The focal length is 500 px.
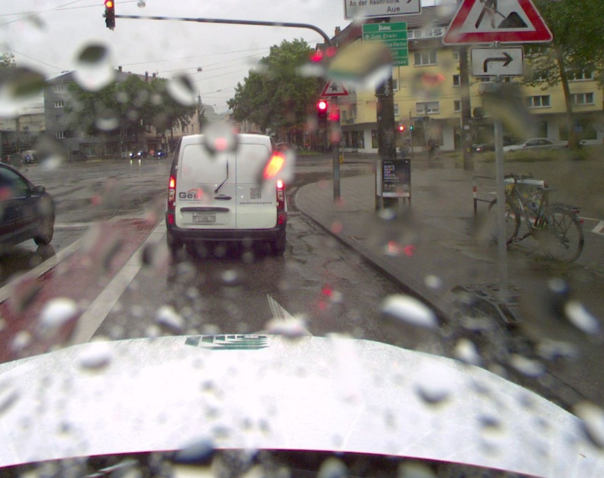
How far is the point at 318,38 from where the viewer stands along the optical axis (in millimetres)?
11566

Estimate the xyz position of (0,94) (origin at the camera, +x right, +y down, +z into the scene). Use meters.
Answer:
(-45.48, -20.85, 66.45)

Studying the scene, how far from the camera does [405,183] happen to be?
474 inches

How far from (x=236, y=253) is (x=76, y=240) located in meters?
3.29

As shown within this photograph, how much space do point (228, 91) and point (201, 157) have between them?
0.99m

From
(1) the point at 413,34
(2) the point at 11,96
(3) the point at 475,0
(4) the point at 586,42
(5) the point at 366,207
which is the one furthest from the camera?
(2) the point at 11,96

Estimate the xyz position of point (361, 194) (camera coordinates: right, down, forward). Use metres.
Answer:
(1.76, -1.43, 16.28)

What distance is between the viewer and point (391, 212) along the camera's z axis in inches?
479

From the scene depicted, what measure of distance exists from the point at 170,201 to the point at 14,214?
2.19 metres

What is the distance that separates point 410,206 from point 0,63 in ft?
239

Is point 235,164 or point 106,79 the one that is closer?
point 235,164

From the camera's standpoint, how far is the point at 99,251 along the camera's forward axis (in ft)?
23.4

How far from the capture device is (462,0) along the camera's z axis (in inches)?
151

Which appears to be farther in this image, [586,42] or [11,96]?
[11,96]

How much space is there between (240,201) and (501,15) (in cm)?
406

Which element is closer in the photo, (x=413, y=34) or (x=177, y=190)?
(x=177, y=190)

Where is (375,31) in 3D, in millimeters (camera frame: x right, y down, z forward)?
(1661, -4699, 11250)

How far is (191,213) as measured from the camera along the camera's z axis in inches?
271

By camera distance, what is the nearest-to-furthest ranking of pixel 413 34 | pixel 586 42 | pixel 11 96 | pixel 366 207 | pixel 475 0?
pixel 475 0 → pixel 413 34 → pixel 366 207 → pixel 586 42 → pixel 11 96

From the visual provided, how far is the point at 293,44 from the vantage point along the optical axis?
38.2 ft

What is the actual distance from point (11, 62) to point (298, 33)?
251ft

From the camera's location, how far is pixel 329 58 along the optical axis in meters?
11.7

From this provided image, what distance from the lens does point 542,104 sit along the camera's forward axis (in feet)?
182
